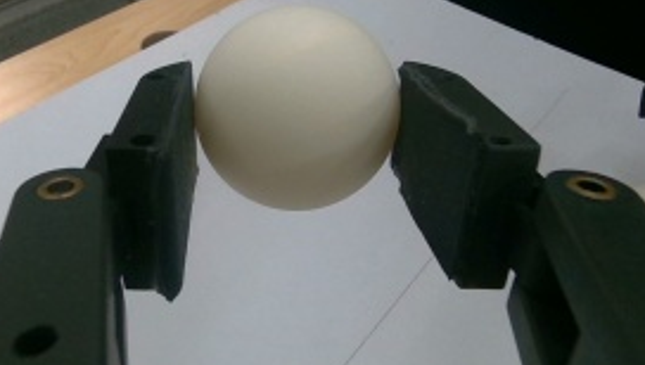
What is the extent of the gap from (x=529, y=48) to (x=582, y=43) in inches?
27.35

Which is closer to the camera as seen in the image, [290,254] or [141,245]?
[141,245]

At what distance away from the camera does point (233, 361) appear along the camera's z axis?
271mm

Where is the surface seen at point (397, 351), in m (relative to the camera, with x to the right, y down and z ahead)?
(0.039, 0.091, 0.290)

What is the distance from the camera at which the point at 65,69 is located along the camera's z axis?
44.4 centimetres

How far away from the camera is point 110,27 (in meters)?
0.50

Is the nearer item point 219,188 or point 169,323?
point 169,323

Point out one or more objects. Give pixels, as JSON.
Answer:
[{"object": "ball", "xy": [297, 107]}]

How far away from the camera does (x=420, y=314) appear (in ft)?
1.01

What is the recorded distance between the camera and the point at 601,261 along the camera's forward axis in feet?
0.21

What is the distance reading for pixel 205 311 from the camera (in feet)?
0.94

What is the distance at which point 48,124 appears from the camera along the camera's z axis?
36.5 centimetres

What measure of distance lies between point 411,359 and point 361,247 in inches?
2.88

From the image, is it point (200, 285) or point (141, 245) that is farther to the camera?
point (200, 285)

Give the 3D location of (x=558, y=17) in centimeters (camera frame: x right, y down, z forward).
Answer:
(49.1, -34.7, 111.7)

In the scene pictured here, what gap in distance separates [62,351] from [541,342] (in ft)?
0.21

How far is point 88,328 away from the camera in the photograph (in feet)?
0.17
